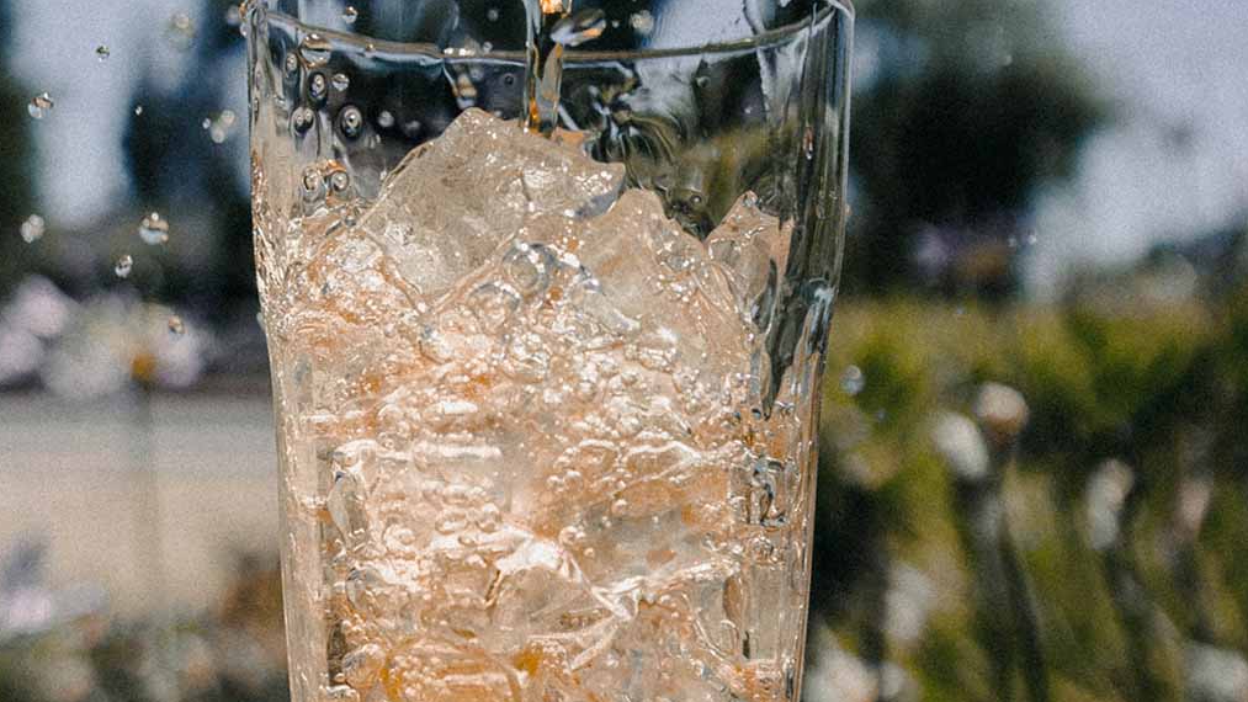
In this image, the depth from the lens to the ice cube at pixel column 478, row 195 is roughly 28.2 cm.
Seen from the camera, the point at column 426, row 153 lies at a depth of 28.8 cm.
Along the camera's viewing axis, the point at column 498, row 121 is 28.8 cm out.
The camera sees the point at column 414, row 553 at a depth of 27.1 cm.
